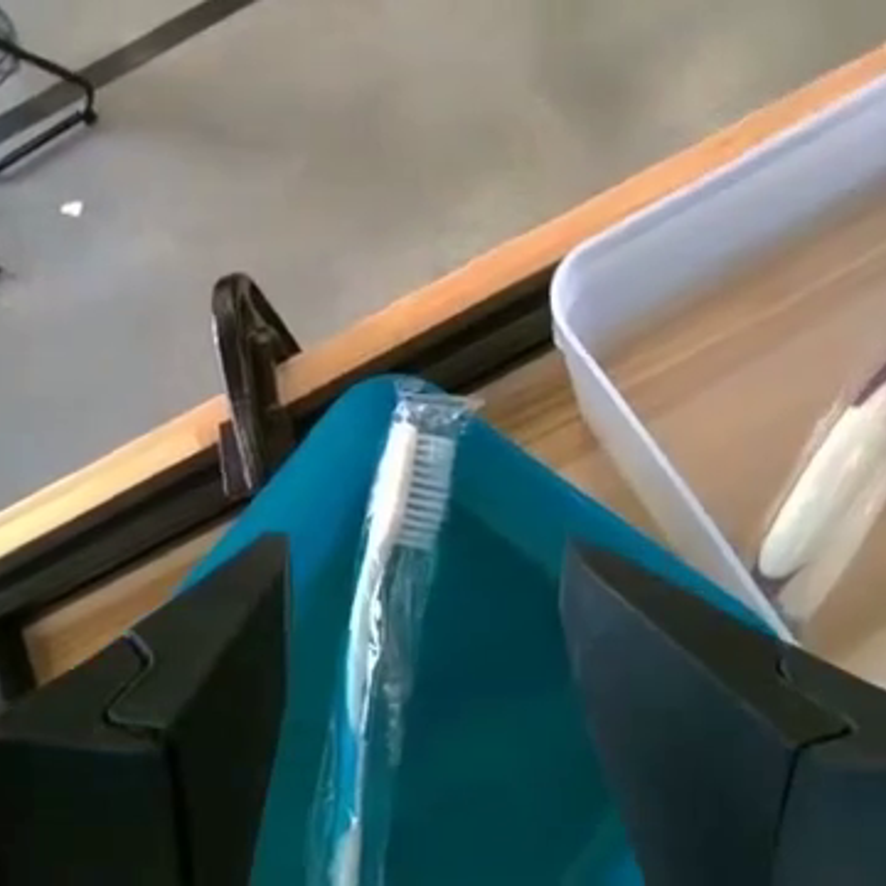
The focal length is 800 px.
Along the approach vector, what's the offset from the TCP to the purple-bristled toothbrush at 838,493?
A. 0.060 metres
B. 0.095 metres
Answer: B. 0.095 metres
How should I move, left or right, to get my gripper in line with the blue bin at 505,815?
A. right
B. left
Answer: A. right
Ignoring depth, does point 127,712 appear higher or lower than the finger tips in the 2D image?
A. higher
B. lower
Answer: B. lower
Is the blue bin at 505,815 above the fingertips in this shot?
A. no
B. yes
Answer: A. no
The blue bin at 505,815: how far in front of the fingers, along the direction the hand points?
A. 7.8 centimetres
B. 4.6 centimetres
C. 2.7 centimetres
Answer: A. 7.8 centimetres
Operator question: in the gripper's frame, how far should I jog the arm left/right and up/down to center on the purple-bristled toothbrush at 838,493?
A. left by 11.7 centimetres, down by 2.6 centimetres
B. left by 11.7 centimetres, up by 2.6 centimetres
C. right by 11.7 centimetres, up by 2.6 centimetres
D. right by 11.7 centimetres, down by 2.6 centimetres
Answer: D. right by 11.7 centimetres, down by 2.6 centimetres
